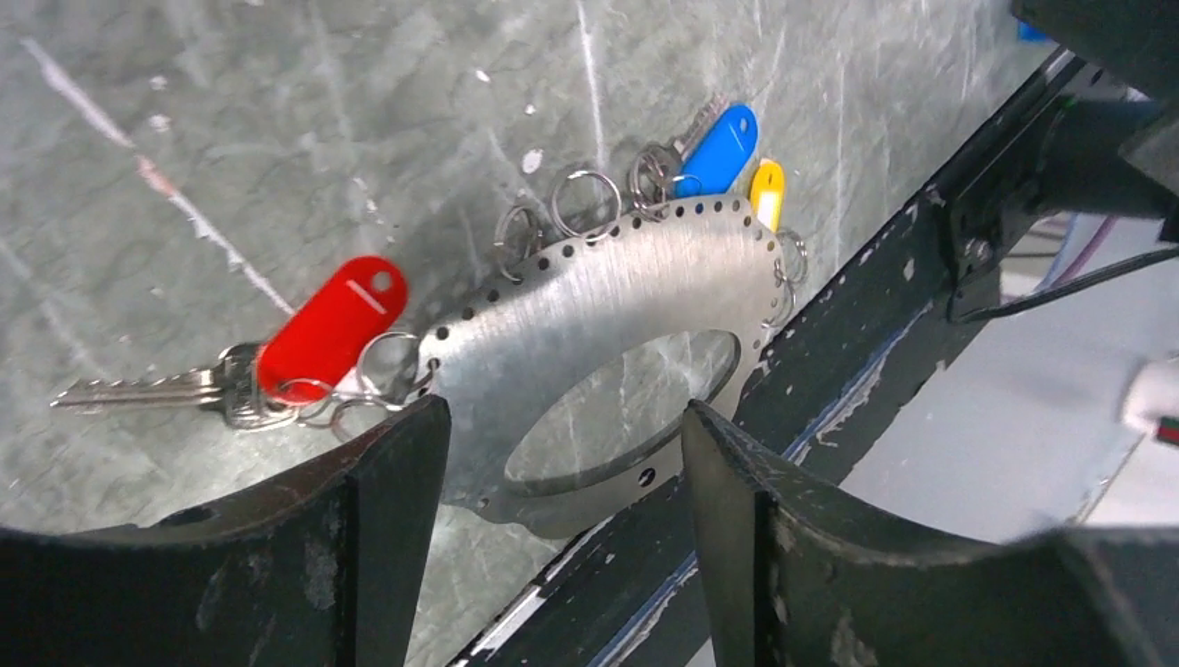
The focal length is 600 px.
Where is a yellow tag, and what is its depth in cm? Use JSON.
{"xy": [768, 191], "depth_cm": 24.6}
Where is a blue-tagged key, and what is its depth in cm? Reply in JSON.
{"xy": [722, 153], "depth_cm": 22.6}
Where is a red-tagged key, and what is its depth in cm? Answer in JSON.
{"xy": [349, 313], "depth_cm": 17.0}
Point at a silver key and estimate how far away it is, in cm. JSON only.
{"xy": [218, 388], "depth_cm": 15.9}
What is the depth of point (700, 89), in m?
0.216
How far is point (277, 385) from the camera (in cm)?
16.4
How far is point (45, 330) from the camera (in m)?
0.136
